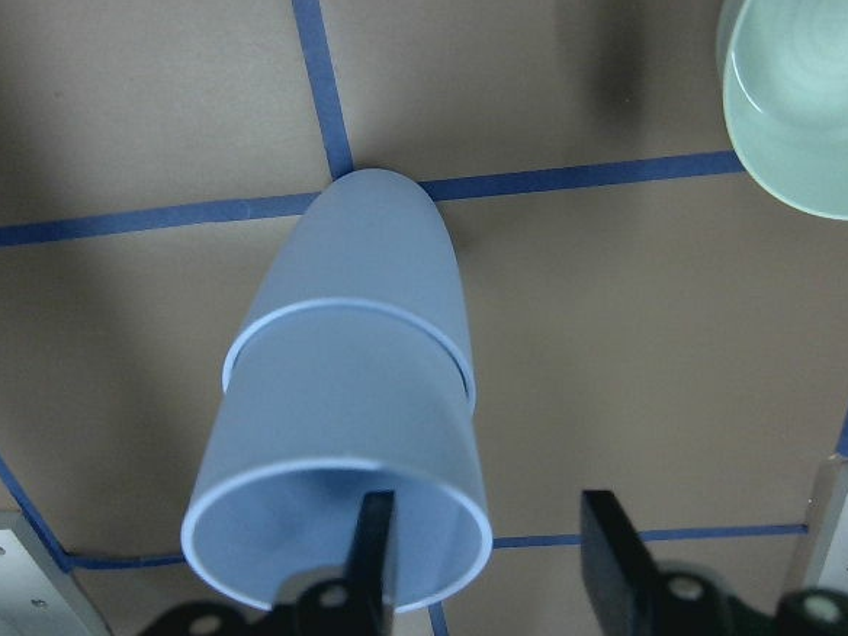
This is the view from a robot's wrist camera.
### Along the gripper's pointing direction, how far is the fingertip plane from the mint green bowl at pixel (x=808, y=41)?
Looks like 101 mm.

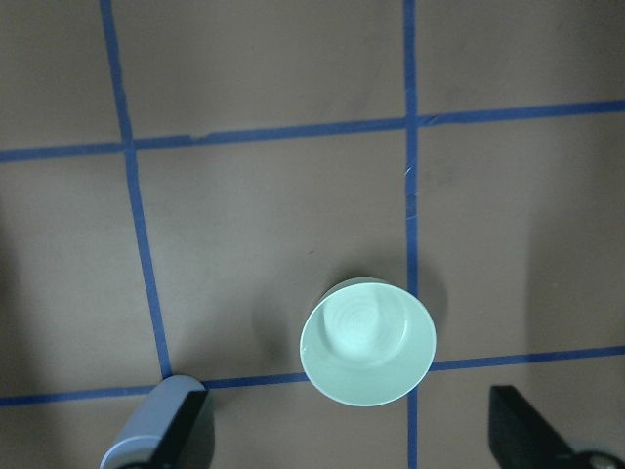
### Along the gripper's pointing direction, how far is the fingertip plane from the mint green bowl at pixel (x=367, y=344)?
Looks like 276 mm.

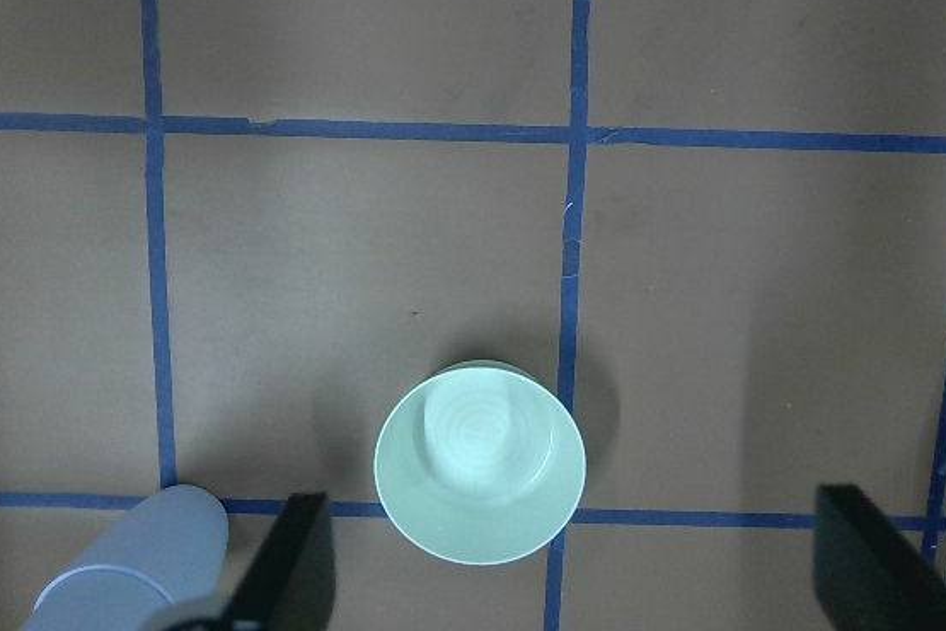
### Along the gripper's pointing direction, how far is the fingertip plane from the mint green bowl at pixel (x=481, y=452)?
Looks like 317 mm.

